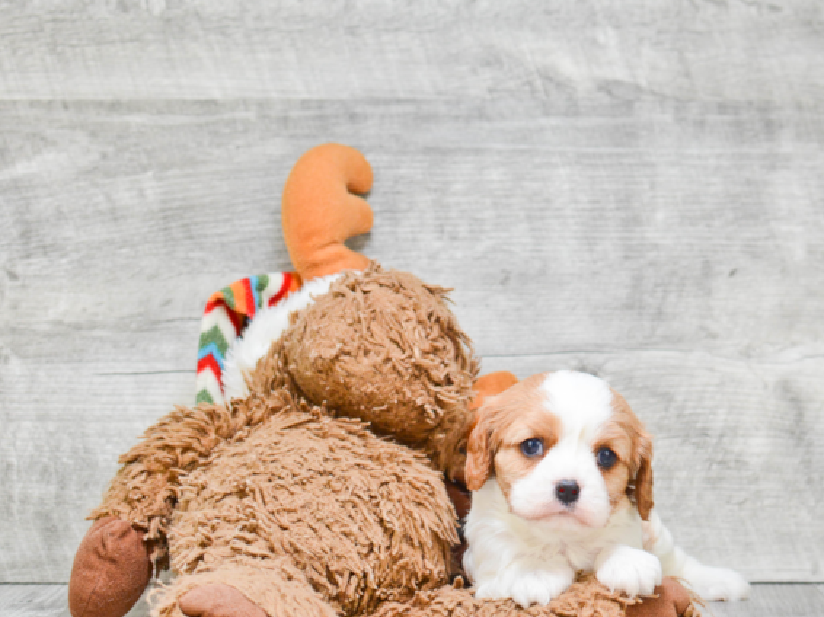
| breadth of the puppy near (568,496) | 144mm. |
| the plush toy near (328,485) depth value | 1041mm. |
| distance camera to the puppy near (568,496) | 987mm. |
